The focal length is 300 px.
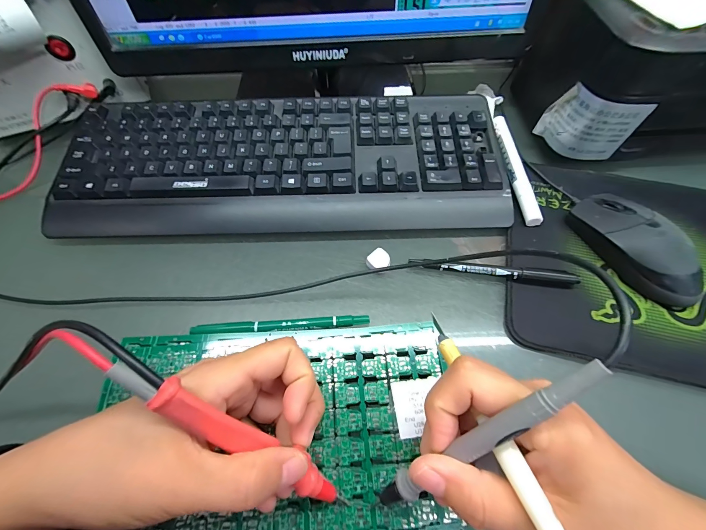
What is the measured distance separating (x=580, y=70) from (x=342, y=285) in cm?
29.3

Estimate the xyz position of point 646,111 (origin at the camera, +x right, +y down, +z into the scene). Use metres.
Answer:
(0.259, -0.136, 0.265)

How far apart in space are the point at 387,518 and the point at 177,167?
32.7cm

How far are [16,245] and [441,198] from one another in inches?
15.84

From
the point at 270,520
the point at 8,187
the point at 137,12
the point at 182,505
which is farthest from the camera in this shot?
the point at 8,187

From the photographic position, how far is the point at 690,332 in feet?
0.778

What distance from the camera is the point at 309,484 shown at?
152 millimetres

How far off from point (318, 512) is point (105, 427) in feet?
0.392

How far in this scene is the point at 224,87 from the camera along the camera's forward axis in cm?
48.1

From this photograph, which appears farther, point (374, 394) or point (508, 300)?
point (508, 300)

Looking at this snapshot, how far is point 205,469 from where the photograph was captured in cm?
12.5

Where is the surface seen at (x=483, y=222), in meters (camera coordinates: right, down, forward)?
(0.123, -0.041, 0.282)

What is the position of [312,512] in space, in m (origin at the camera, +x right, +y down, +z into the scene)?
(-0.023, 0.140, 0.171)

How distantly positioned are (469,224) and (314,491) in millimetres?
239

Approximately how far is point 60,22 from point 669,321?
24.19 inches

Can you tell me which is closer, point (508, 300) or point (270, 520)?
point (270, 520)

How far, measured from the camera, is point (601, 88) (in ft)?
0.868

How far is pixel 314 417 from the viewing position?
16.9 centimetres

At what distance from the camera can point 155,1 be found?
0.274 metres

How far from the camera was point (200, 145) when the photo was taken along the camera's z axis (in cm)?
29.7

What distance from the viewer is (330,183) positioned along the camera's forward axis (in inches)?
11.04

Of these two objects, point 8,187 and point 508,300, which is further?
point 8,187

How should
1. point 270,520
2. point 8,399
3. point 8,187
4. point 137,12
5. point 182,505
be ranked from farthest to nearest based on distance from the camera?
point 8,187 → point 137,12 → point 8,399 → point 270,520 → point 182,505
